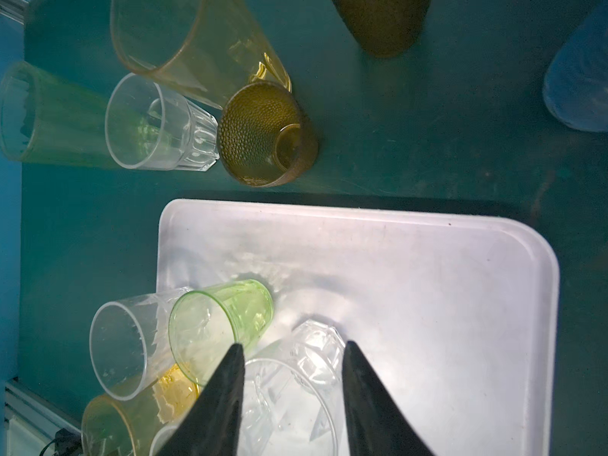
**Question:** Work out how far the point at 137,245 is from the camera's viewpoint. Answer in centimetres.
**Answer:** roughly 34.9 centimetres

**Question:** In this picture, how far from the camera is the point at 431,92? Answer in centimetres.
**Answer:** roughly 21.7 centimetres

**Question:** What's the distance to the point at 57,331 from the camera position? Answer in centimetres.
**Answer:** roughly 43.0 centimetres

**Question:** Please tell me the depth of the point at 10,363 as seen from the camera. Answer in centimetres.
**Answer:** roughly 49.3 centimetres

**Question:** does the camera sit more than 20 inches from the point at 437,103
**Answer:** no

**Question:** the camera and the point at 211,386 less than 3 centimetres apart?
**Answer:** no

